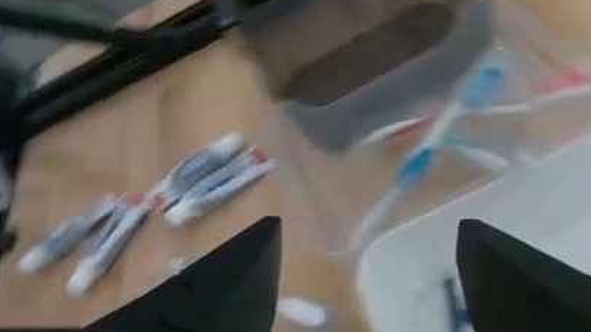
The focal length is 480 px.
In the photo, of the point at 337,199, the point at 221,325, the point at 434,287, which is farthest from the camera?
the point at 337,199

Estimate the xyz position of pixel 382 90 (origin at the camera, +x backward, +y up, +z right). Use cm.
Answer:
(-34.5, 5.6, 6.5)

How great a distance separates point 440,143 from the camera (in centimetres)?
28.3

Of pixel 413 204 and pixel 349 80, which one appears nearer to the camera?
pixel 413 204

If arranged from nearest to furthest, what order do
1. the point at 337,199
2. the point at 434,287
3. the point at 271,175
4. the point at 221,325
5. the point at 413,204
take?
1. the point at 221,325
2. the point at 434,287
3. the point at 413,204
4. the point at 337,199
5. the point at 271,175

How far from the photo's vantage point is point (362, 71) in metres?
0.425

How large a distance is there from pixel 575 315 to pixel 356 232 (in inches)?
11.06

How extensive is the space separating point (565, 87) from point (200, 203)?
28.2cm

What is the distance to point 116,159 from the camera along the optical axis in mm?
507

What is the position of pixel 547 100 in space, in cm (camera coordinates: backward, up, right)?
(-24.8, 3.6, 13.9)

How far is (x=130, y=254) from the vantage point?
421 mm

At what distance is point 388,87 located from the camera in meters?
0.344

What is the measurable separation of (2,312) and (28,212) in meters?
0.108

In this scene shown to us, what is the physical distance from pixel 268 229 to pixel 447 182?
258 mm

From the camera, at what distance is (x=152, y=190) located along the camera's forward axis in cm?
45.8

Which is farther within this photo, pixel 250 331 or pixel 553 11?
pixel 553 11

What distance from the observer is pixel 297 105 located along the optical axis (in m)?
0.336

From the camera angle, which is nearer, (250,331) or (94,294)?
(250,331)

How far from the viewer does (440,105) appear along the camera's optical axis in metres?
0.364

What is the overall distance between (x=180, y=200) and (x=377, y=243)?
8.66 inches

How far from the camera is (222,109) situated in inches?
18.99

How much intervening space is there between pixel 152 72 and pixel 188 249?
26.0 centimetres

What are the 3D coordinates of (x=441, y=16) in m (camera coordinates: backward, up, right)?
(-0.422, 0.138, 0.135)
